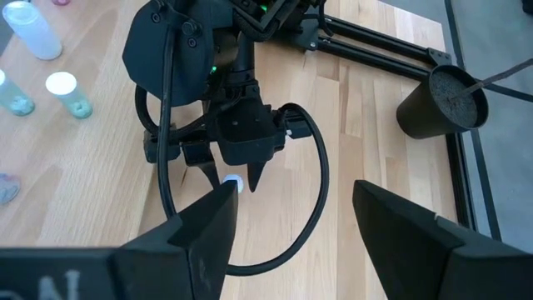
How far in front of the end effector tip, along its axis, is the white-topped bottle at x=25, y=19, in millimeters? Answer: 212 millimeters.
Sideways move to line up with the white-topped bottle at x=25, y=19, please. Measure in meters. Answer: Left 0.267 meters.
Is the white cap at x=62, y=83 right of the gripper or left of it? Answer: Left.
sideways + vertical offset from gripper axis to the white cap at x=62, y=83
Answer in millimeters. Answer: Left 217 millimeters, then up 24 millimeters.
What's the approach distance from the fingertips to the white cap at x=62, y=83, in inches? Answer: 6.8 inches.
